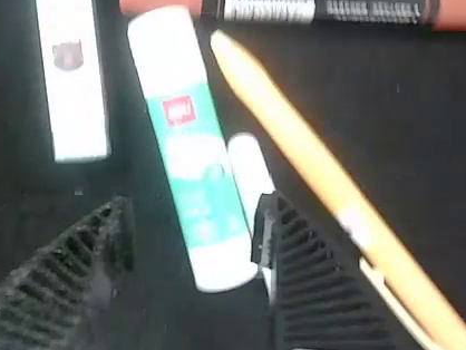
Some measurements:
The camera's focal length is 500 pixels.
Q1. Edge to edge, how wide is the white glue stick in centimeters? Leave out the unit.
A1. 2

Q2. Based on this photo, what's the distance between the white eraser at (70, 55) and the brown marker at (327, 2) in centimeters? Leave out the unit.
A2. 8

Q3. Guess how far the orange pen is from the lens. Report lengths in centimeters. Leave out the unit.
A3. 16

